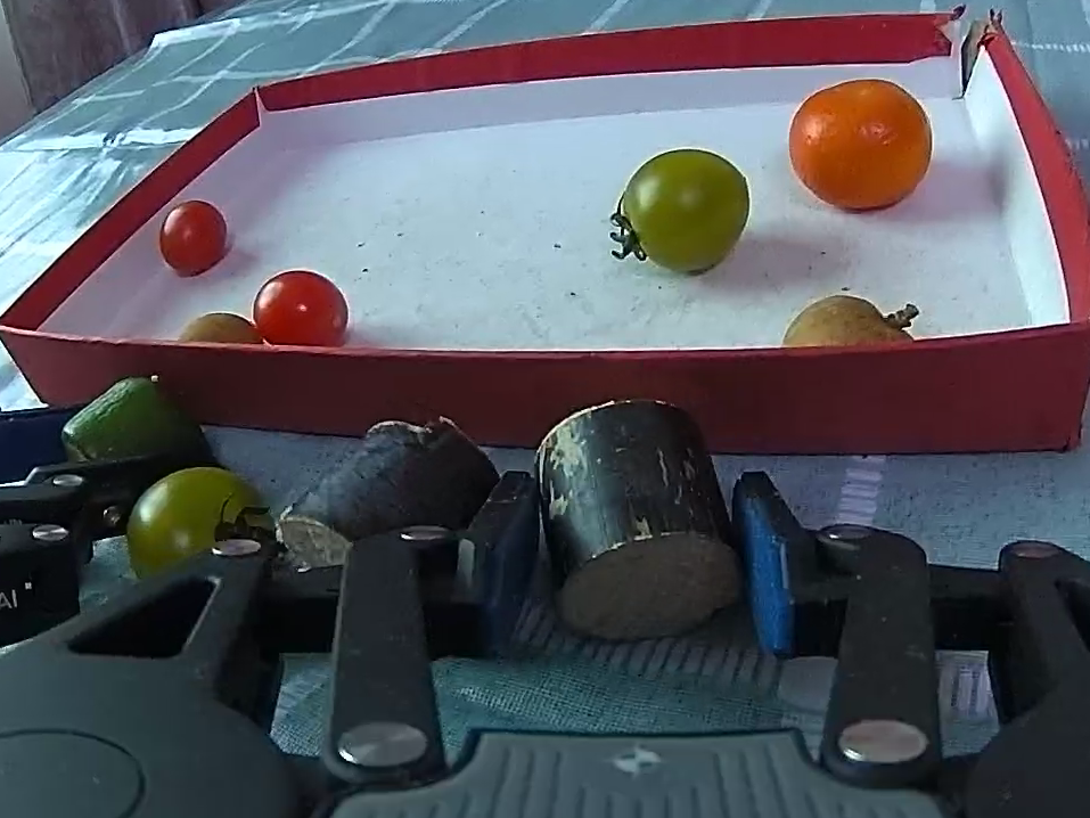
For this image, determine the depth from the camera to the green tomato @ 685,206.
The green tomato @ 685,206 appears at a camera distance of 22.9 centimetres.
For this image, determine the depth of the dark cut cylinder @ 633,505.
The dark cut cylinder @ 633,505 appears at a camera distance of 12.4 centimetres.
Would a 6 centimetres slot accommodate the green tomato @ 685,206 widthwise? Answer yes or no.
yes
